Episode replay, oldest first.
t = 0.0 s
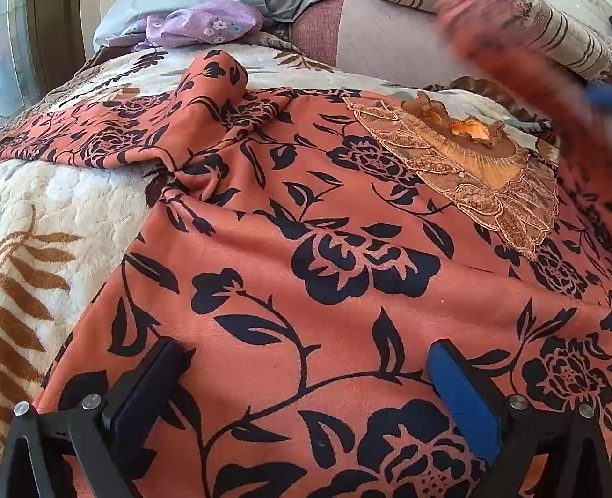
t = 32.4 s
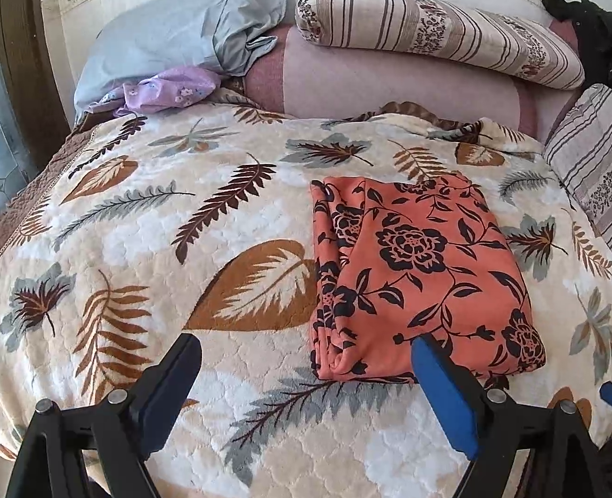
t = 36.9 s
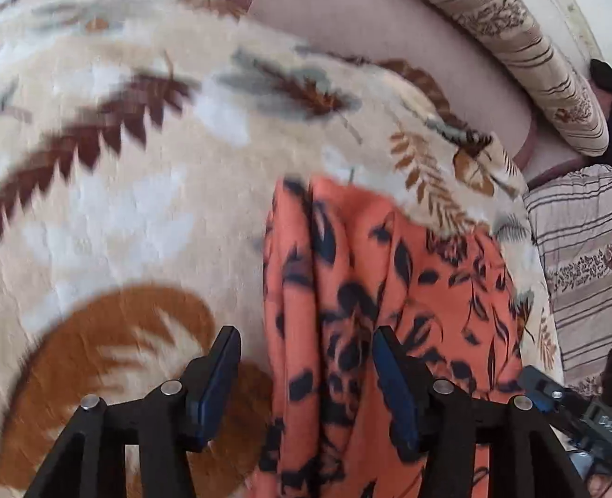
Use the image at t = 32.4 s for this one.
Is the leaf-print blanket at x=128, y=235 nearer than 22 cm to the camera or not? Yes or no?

No

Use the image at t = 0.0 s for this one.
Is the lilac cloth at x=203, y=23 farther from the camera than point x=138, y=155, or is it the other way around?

lilac cloth at x=203, y=23

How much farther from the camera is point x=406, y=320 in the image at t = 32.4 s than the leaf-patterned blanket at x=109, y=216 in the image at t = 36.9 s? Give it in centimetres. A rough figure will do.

10

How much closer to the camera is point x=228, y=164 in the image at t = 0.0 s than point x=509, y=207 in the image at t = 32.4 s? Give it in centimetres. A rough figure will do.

24

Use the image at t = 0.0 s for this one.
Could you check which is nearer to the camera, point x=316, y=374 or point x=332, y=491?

point x=332, y=491

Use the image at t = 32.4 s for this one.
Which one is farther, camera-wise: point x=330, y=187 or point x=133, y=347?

point x=330, y=187

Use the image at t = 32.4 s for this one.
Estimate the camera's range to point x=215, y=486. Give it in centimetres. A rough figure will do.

16

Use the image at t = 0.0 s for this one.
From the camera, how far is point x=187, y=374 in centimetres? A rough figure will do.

9

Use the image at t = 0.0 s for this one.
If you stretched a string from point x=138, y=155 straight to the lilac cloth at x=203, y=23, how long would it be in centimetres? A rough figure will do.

41

